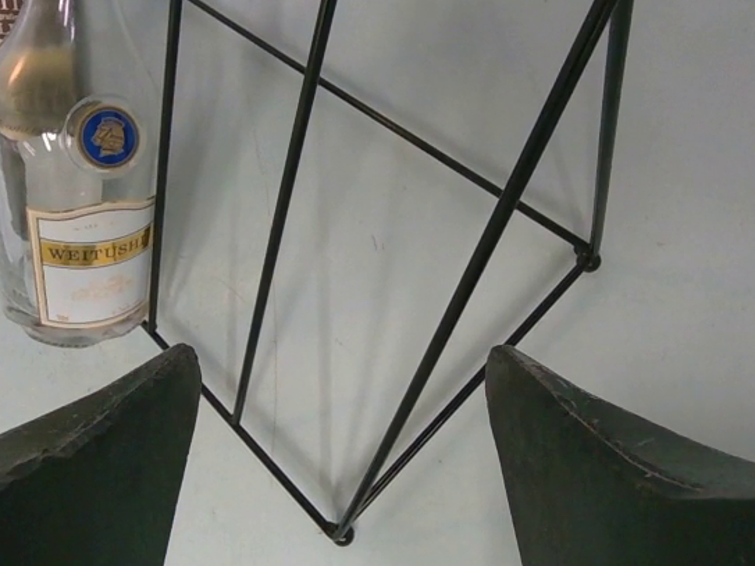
(1) Does the wine rack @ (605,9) appear on the left or right relative to the tool tip?
Solution: Right.
(2) how much further forward from the jaw tips to the wine rack
Solution: 5.4 cm.
(3) Question for the scene: gripper goes 30 cm ahead in its facing direction — is the wine bottle @ (66,110) still beyond it? Yes or no?
Solution: No.
(4) Where is the wine bottle @ (66,110) left-right relative to the gripper fingers, and how far?
Solution: 12.1 cm to the left.
